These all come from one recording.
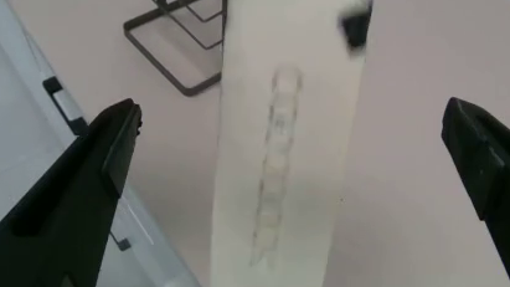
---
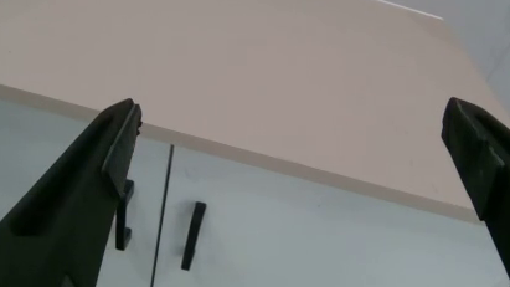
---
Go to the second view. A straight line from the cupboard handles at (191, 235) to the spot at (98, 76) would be 9.3 inches long.
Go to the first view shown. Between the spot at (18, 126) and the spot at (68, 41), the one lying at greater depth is the spot at (18, 126).
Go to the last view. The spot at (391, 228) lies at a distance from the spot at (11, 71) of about 16.9 inches.
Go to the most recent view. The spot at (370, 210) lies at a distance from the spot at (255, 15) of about 11.0 inches.
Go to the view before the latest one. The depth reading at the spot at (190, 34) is 16.1 inches.
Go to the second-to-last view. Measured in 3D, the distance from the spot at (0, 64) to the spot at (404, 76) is 50.8 inches.
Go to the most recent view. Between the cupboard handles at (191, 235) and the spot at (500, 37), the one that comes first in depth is the cupboard handles at (191, 235).
